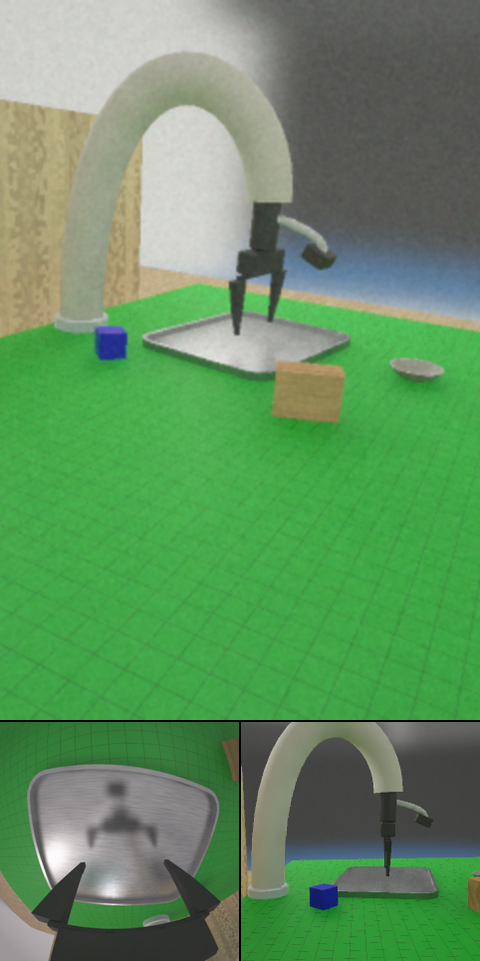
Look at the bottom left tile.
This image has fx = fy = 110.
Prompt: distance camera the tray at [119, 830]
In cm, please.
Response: 15.2 centimetres.

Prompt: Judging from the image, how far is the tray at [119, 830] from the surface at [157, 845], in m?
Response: 0.062 metres.

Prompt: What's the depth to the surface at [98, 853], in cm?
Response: 16.8 centimetres.

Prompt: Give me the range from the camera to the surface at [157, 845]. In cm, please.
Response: 16.4 centimetres.

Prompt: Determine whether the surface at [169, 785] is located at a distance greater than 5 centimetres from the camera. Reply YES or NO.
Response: YES.

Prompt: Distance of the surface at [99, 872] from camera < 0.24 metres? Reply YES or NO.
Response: YES.

